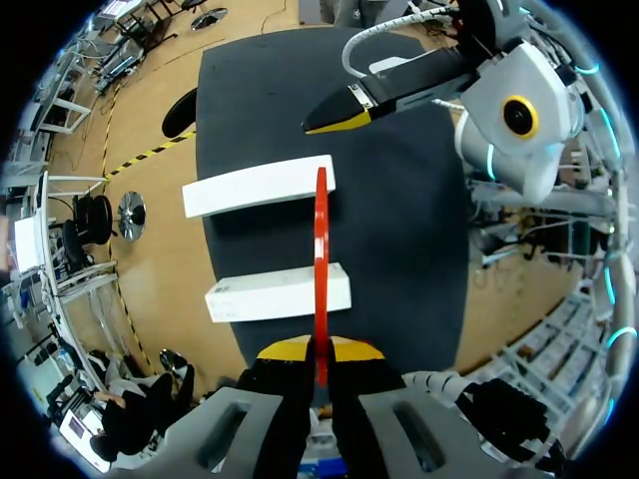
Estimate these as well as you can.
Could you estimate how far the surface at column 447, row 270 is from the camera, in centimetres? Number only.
51.8
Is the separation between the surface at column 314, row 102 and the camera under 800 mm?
Yes
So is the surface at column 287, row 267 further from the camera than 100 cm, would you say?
No
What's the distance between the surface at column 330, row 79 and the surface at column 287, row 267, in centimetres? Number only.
48.1
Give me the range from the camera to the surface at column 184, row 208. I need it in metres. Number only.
1.135
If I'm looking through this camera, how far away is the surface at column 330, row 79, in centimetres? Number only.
40.6
